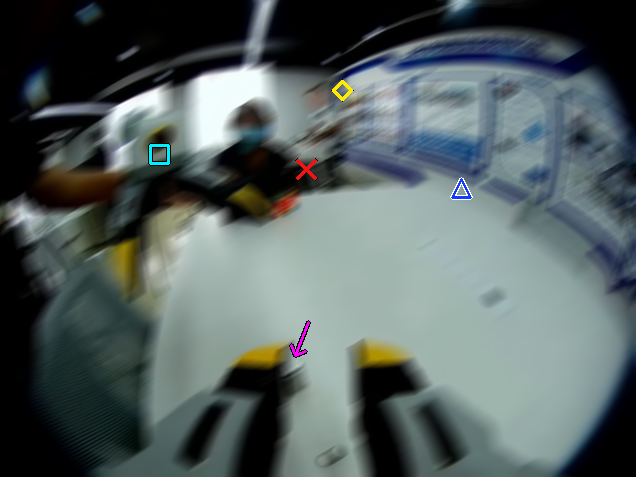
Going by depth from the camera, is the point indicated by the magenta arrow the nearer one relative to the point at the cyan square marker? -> no
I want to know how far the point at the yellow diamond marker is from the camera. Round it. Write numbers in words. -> three hundred sixty-one centimetres
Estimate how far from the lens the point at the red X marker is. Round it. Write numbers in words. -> two hundred thirty centimetres
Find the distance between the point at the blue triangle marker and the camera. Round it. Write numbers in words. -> one hundred eighty-nine centimetres
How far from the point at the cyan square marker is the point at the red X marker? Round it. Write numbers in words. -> two hundred twenty-nine centimetres
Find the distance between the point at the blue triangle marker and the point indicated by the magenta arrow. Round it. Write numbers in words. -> two hundred forty-two centimetres
